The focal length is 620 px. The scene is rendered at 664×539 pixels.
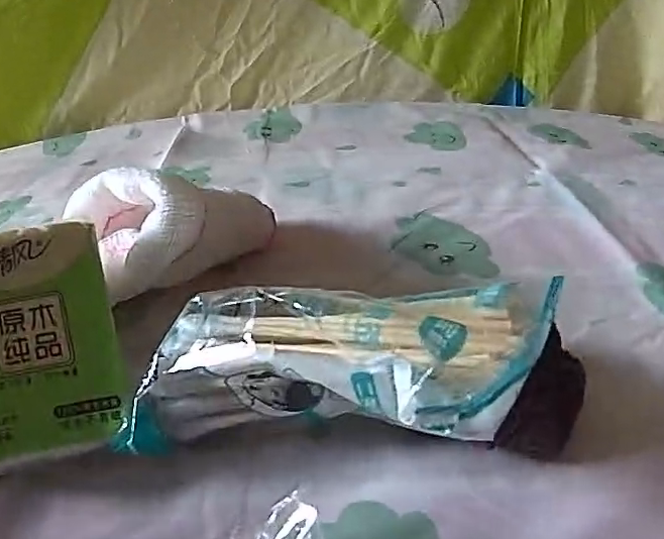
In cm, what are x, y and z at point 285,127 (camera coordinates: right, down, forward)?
(-3.2, -10.7, 45.8)

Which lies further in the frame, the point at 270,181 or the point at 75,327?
the point at 270,181

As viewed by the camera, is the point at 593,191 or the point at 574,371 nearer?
the point at 574,371

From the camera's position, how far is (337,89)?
507mm

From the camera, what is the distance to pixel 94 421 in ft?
0.49

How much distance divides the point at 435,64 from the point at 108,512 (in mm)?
446

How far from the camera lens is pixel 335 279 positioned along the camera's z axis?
25.4 centimetres

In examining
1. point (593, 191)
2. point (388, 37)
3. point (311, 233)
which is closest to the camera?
point (311, 233)

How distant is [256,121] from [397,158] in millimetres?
141

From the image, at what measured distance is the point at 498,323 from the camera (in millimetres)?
138

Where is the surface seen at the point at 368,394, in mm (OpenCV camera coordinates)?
(8, 26, 130)

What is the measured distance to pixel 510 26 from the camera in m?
0.48

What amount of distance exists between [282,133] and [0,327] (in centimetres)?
32.4

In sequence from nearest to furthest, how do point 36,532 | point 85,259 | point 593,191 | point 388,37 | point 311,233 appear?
1. point 36,532
2. point 85,259
3. point 311,233
4. point 593,191
5. point 388,37

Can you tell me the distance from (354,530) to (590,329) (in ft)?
0.42

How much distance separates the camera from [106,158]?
17.19 inches

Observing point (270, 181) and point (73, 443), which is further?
point (270, 181)

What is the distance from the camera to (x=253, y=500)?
0.15 m

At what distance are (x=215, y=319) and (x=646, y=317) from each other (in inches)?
6.76

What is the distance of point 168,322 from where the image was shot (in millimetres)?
229

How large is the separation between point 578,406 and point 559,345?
0.060 ft

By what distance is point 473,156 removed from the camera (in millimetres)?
388

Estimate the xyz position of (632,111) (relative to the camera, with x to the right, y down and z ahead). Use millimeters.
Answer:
(277, -157, 512)
